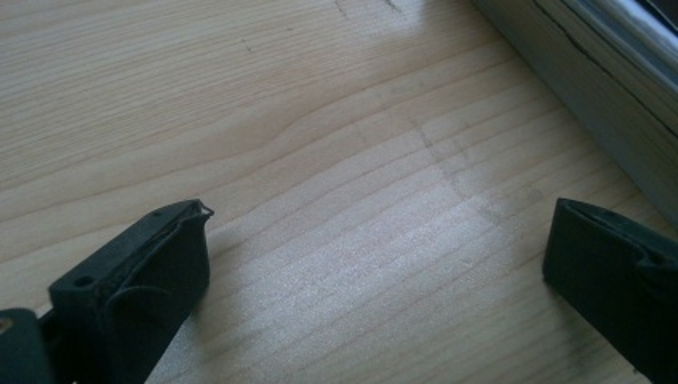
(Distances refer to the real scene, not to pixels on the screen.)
So how far is the spot at [422, 157] from the spot at [616, 234]? A rough figure will do. Tell me briefly.
Around 6cm, point to point.

What distance is the spot at [616, 234] from the camera at? A rough figure will do. Tell me briefly.
Looks like 7cm.

What depth does the camera see the spot at [346, 28] at? A rough figure will do. Tell me briefly.
I'd say 14cm.

Between the spot at [40, 61] and the spot at [199, 296], what's closest to the camera? Tell me briefly.
Closer: the spot at [199, 296]

Let me know the depth of the spot at [251, 77]. A rough figure will do. Tell me briefly.
Its depth is about 13cm.

If I'm looking through this camera, how far away is the spot at [422, 157]? A rough figure will do. Tell me briefly.
Around 12cm.

Please compute the straight-line distance between the spot at [346, 28] and the spot at [199, 296]. A rough figure will do. Tell me briefly.
Approximately 11cm.

